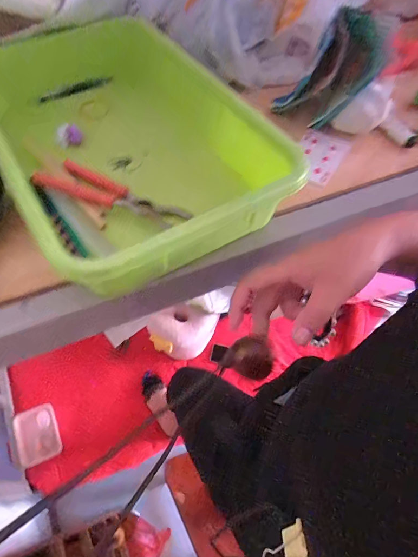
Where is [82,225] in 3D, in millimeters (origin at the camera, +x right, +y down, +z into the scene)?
(-127, -52, 319)

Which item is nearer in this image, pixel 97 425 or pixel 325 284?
pixel 325 284

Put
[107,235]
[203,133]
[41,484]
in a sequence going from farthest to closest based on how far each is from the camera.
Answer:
[41,484] → [203,133] → [107,235]

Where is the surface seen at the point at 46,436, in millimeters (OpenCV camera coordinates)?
(-515, 504, 955)

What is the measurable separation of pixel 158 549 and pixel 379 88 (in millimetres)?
1389

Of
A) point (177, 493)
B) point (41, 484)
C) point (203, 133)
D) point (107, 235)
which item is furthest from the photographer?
point (177, 493)

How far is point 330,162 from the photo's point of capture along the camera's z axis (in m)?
0.411

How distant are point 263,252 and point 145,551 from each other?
1.222 metres

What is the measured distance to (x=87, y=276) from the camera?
9.04 inches

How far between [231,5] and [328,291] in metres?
0.348

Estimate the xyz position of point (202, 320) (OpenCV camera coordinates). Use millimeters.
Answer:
(-24, 147, 1106)

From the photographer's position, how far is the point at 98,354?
1.067 m

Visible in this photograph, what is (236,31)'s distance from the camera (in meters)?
0.426

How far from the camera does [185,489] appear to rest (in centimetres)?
102.8

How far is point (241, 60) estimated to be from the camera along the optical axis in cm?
45.7

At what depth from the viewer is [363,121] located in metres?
0.426

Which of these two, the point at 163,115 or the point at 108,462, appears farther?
the point at 108,462

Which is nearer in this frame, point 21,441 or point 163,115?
point 163,115

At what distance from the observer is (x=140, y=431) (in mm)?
1047

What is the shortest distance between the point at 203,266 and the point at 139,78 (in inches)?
11.13

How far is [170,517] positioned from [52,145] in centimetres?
128.3

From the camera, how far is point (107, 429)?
3.375ft

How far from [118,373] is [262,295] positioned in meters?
0.893
